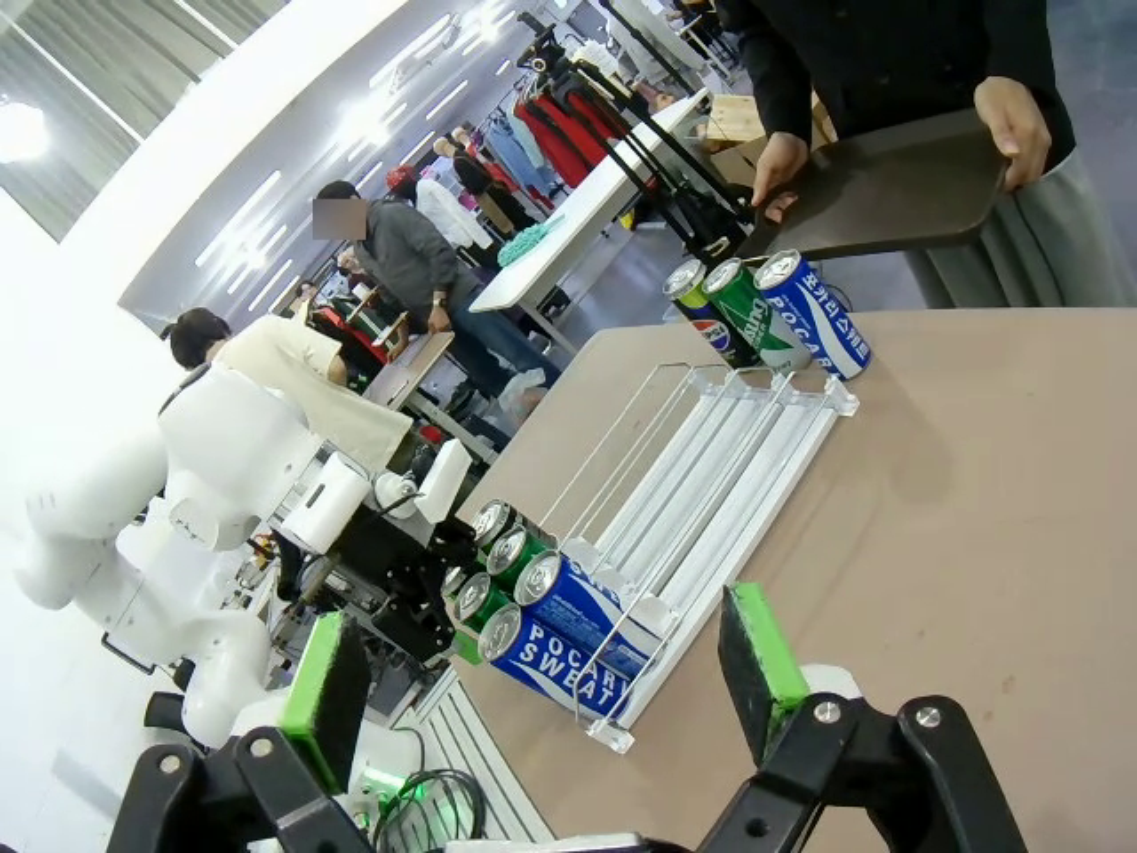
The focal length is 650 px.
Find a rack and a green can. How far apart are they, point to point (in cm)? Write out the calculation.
Rack: pixel (707, 448), depth ≈ 67.9 cm
Green can: pixel (732, 288), depth ≈ 61.2 cm
Difference in the image plane ≈ 15.9 cm
Depth difference = 67.9 − 61.2 = 6.7 cm
Straight-line distance = √(difference in the image plane² + depth difference²) = √(15.9² + 6.7²) = 17.3 cm
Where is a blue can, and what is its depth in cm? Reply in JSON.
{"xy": [555, 590], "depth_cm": 47.8}
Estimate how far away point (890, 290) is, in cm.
200.3
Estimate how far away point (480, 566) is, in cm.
58.8
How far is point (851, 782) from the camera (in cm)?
10.0
